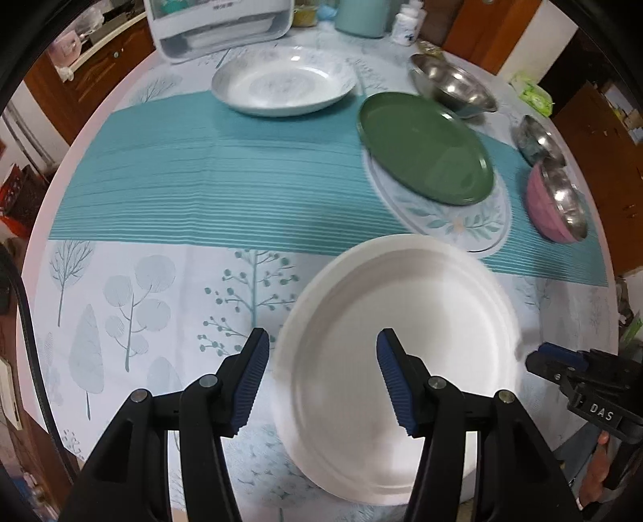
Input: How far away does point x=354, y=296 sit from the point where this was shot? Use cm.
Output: Close to 18.4 centimeters.
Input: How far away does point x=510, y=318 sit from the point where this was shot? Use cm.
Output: Point x=510, y=318 sits about 17.8 centimeters away.
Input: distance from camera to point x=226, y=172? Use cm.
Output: Somewhere near 20.8 centimeters.
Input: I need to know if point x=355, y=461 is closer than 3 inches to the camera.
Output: No.
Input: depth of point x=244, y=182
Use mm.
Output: Looks like 206 millimeters.
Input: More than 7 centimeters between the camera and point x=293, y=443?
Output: Yes.
